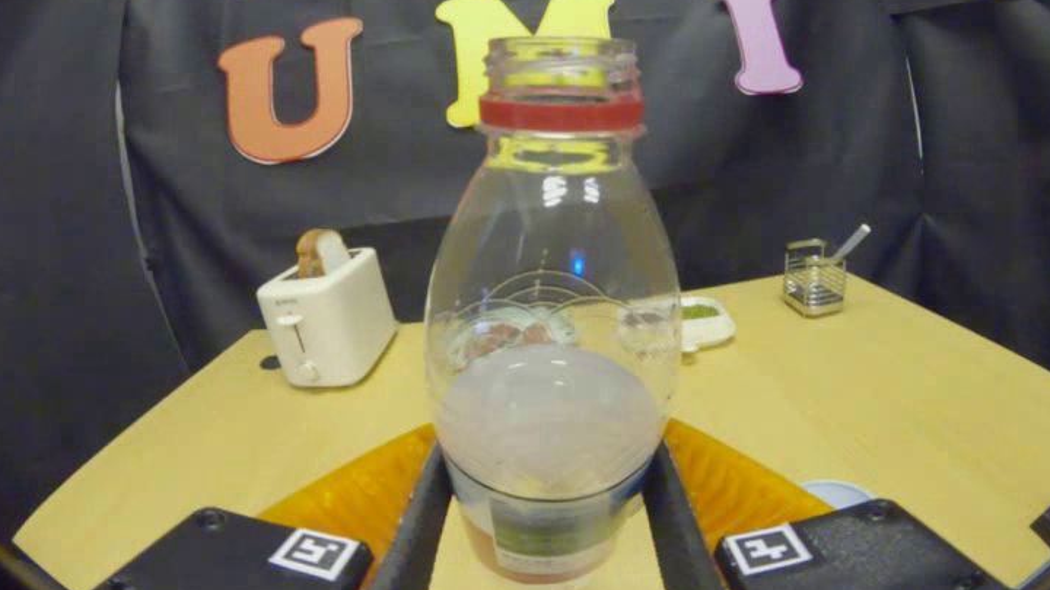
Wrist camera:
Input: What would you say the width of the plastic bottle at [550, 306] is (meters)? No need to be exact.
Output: Around 0.05 meters across.
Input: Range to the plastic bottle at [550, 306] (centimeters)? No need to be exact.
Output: Maybe 9 centimeters.
